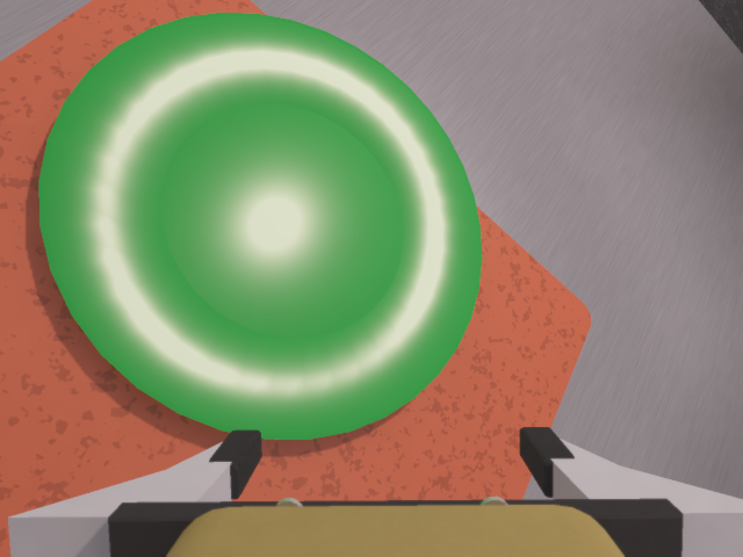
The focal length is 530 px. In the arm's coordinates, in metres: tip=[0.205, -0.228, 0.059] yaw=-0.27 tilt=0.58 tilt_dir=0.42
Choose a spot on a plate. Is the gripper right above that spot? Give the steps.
Plate: pixel (260, 225)
Spot straight below the gripper: (267, 438)
Offset right in the picture ≈ -0.006 m
Offset up in the picture ≈ 0.115 m
Picture right, in the arm's axes = (cos(yaw), sin(yaw)) = (cos(-0.27), sin(-0.27)) = (0.964, -0.267)
Picture up, in the arm's axes = (-sin(yaw), cos(yaw)) = (0.267, 0.964)
Move = offset right × picture right + offset up × picture up = -0.006 × (0.964, -0.267) + 0.115 × (0.267, 0.964) = (0.025, 0.112) m
Goal = tip + move = (0.205, -0.228) + (0.025, 0.112) = (0.230, -0.116) m
Distance to move = √(0.025² + 0.112²) = 0.115 m
Lined up (within 0.02 m)? 0.115 ≥ 0.02, so no
